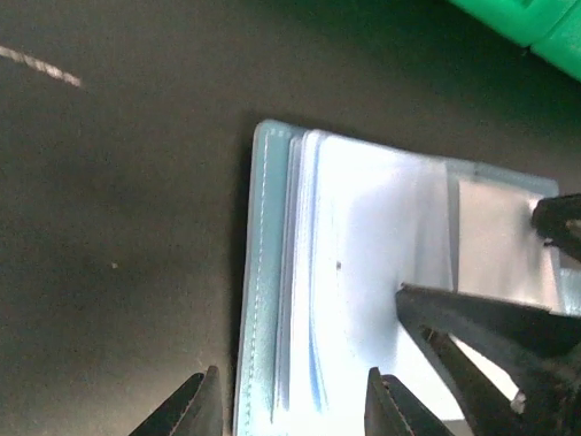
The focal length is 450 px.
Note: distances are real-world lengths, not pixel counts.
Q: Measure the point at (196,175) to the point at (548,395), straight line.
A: 11.1 cm
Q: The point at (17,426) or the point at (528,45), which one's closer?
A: The point at (17,426)
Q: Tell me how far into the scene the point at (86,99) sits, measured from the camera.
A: 13.1 cm
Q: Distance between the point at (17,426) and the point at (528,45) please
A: 21.3 cm
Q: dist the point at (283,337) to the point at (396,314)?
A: 4.6 cm
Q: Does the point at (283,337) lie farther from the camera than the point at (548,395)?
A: Yes
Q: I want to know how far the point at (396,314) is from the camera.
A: 16.3 cm
